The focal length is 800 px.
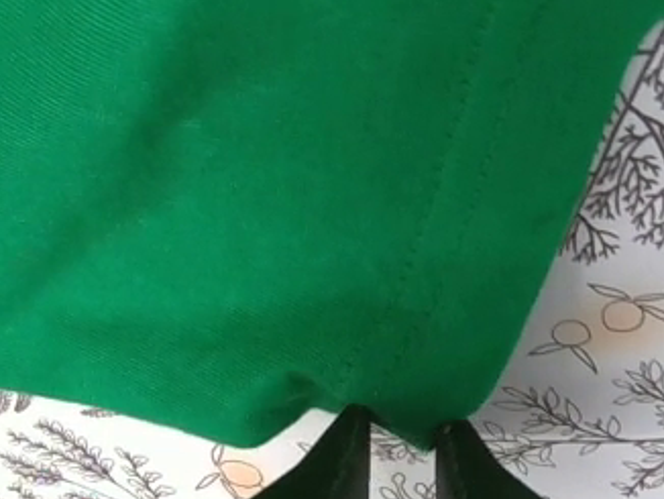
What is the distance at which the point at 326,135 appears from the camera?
0.117 m

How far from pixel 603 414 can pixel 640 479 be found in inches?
0.75

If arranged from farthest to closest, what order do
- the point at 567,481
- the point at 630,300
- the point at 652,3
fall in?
1. the point at 567,481
2. the point at 630,300
3. the point at 652,3

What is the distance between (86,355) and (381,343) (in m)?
0.059

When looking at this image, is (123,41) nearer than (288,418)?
Yes

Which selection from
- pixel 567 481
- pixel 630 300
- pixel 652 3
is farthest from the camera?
pixel 567 481

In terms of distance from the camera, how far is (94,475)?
0.606ft

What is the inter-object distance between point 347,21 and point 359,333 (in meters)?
0.052

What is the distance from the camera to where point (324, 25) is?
0.107m

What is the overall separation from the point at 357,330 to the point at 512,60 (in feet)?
0.173

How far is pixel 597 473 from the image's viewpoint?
0.146 meters

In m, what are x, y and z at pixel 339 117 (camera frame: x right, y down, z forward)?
(0.001, -0.018, 0.115)

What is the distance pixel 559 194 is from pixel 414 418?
2.04 inches

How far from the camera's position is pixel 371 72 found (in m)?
0.109

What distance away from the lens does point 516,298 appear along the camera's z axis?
12.4cm

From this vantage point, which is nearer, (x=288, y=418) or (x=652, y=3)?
(x=652, y=3)

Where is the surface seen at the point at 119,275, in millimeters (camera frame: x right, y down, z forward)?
(-36, 5, 142)

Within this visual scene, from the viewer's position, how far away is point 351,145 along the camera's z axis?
0.382ft

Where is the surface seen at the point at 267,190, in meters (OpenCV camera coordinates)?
(-0.010, -0.009, 0.125)

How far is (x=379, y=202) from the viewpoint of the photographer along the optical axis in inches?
4.74

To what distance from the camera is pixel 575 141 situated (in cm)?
10.8

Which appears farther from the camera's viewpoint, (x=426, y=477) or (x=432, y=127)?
(x=426, y=477)
